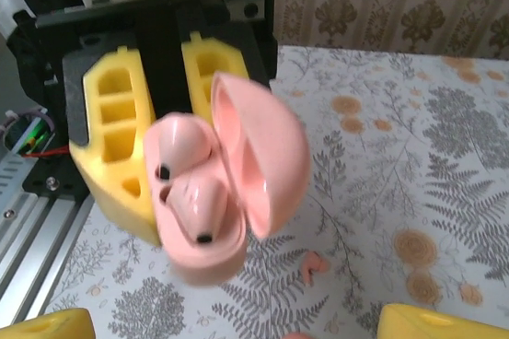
1. Tearing strips off a print of this image starting at its bottom, which of the earbud at 197,201 or the lid is torn away first? Return JSON.
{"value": "the earbud"}
2. In top-left-origin pixel coordinates, is the y of the lid minus the y of the earbud at 197,201 positive or negative? Return JSON.
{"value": "negative"}
